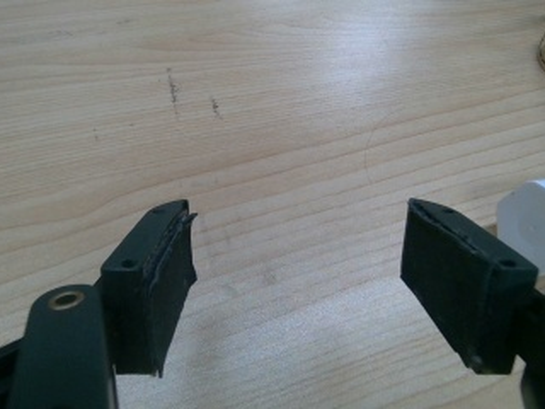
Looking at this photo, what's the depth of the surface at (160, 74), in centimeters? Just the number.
21.7
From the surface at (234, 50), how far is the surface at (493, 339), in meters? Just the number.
0.211
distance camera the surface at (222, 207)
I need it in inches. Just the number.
6.7
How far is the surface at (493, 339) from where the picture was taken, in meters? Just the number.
0.074
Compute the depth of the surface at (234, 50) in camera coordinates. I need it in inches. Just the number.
9.1
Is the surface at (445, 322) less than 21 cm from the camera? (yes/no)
yes
